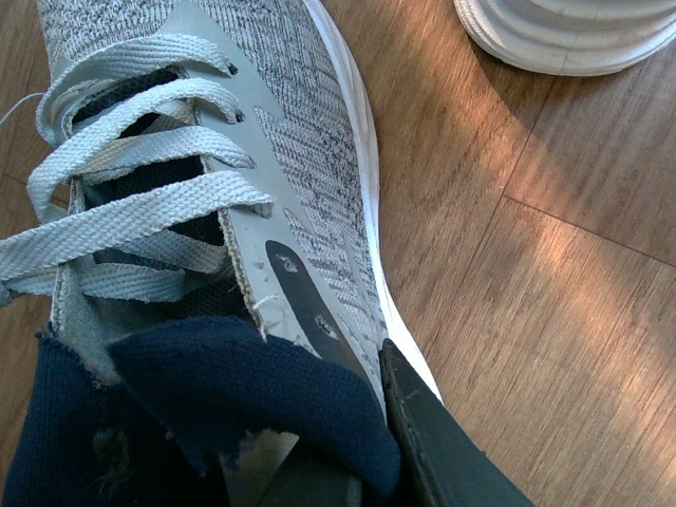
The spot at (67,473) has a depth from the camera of 6 centimeters.
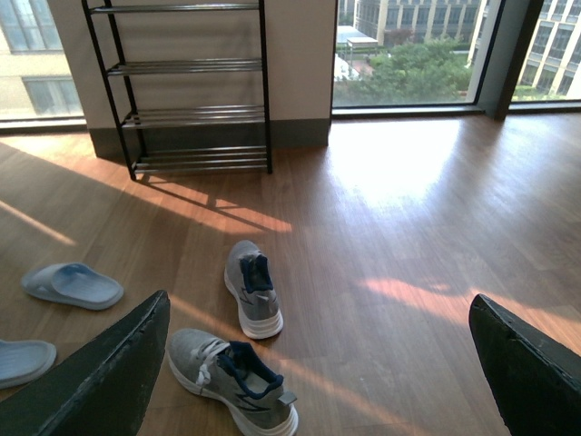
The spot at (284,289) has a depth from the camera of 82 centimeters.
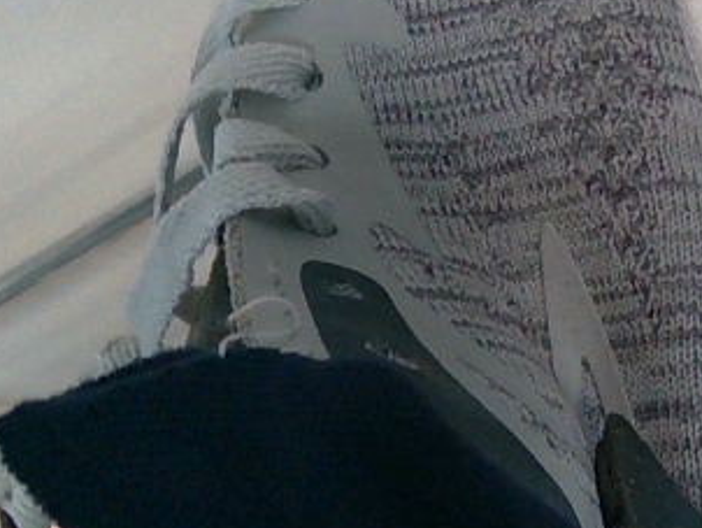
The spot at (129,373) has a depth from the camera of 7 centimeters.
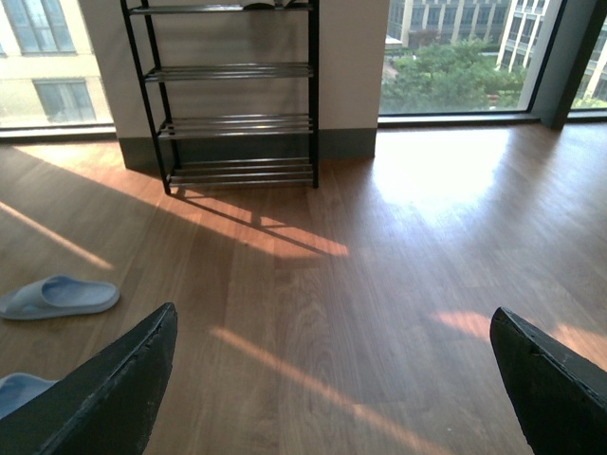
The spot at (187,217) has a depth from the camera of 110 centimeters.
